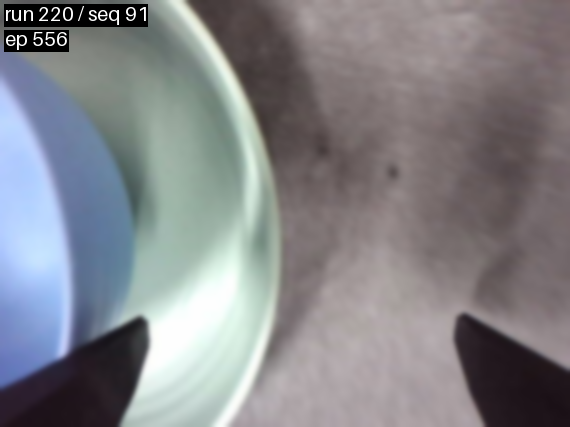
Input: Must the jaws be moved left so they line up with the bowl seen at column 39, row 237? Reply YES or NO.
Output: YES
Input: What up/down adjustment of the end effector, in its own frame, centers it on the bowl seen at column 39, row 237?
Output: Up: 2.7 cm
